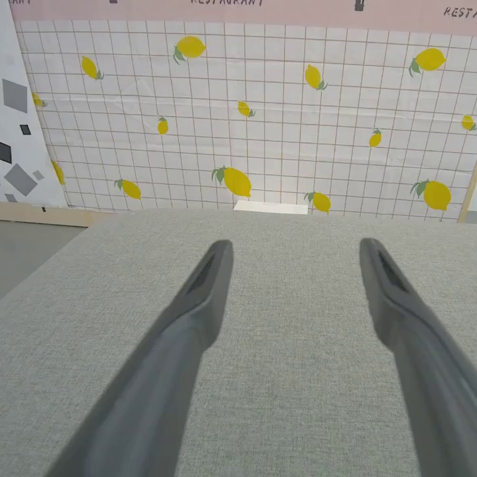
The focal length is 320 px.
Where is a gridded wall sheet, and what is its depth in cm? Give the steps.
Position in the image: (206, 114)
Edge pixels: (258, 200), (263, 25)
Span in pixels = sqrt((263 - 258)^2 + (200 - 25)^2) = 175 px
True span ≈ 45.6 cm
Distance = focal length * true span / span in pixels = 320 * 45.6 / 175 = 83.4 cm
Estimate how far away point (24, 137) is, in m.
0.931
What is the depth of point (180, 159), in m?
0.941
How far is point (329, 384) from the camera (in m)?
0.221
